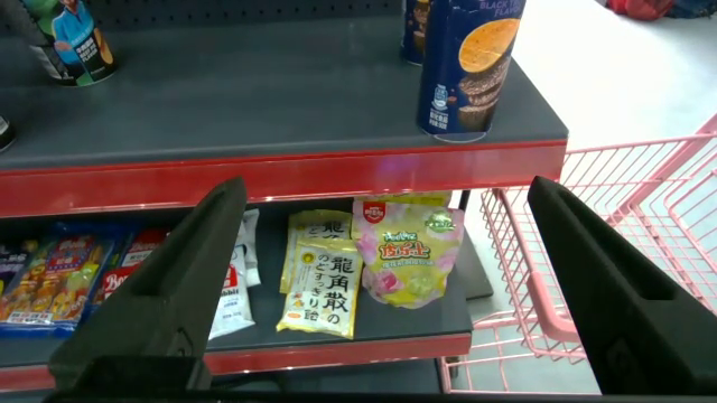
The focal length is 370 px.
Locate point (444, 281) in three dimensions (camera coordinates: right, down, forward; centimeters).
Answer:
(14.7, 13.5, 63.0)

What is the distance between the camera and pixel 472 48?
25.0cm

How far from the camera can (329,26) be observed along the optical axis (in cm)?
50.6

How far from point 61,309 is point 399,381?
69.1 cm

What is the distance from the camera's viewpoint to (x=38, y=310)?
25.23 inches

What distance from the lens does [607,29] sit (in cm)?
229.4

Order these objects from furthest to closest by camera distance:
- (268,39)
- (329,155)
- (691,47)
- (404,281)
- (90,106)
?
(691,47) > (404,281) > (268,39) > (90,106) > (329,155)

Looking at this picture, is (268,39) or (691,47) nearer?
(268,39)

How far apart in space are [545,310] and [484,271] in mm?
786

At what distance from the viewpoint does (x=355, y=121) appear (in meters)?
0.331

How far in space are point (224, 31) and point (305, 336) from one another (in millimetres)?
484

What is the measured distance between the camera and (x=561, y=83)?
1.964 metres

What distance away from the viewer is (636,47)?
2.165 metres

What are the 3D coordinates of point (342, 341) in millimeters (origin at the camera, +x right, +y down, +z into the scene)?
(-27, 234, 619)

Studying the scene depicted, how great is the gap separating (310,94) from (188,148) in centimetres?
13.0

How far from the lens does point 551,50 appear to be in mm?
2161

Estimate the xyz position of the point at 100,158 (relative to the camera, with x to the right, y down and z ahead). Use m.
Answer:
(-0.213, -0.037, 0.303)

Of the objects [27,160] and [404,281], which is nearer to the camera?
[27,160]

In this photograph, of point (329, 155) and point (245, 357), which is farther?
point (245, 357)

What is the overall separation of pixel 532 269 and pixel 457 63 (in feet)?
0.998

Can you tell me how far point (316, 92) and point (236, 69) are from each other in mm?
114

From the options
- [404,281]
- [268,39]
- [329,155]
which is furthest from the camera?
[404,281]

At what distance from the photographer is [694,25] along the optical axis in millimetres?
2310
